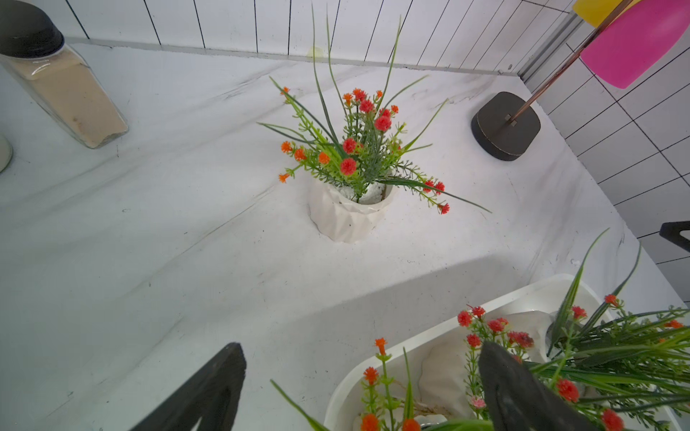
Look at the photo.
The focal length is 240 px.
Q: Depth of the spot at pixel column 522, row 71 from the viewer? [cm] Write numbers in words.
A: Sixty-nine centimetres
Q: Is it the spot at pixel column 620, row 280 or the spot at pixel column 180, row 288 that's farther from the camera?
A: The spot at pixel column 620, row 280
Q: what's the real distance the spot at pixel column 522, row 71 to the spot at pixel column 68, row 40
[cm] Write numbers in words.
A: Ninety-three centimetres
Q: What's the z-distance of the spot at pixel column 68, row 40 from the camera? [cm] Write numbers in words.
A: Twenty-nine centimetres
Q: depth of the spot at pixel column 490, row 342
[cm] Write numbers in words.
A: Nine centimetres
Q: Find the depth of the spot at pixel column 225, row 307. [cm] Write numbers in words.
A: Twenty-three centimetres
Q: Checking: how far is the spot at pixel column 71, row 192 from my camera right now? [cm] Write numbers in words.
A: Twenty-three centimetres
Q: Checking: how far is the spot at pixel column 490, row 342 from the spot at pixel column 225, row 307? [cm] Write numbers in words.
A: Twenty-three centimetres
